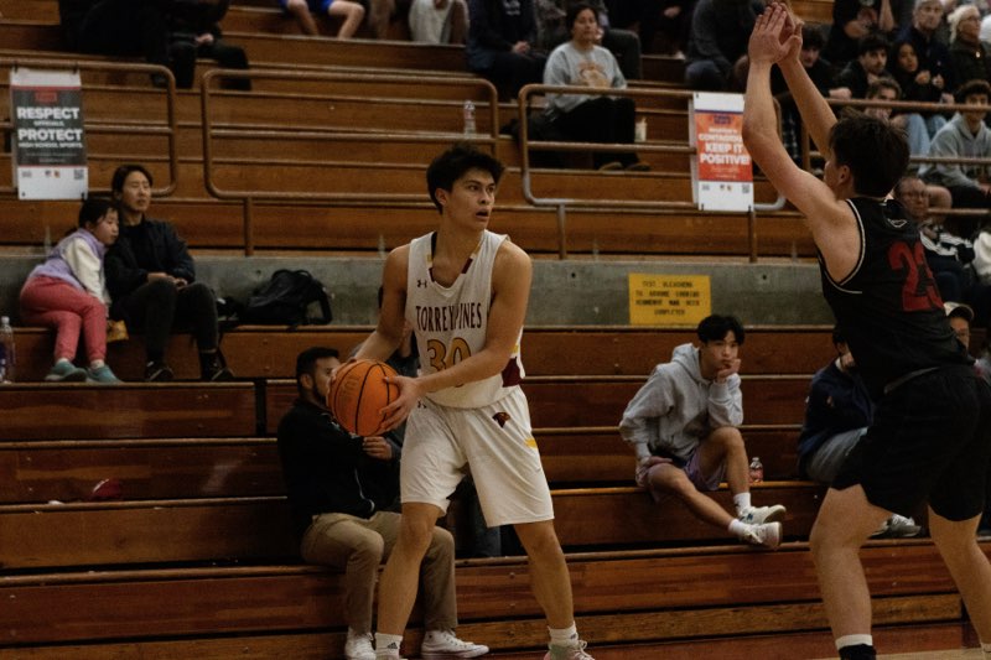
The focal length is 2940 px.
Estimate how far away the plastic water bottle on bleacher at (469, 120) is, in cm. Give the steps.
Edges: (469, 100), (470, 135)
Physical size ~ 22.0 cm
Size in the image = sqrt((470 - 469)**2 + (135 - 100)**2) = 35 px
Distance = focal length * physical size / size in the image = 2940 * 22.0 / 35 = 1848.0 cm
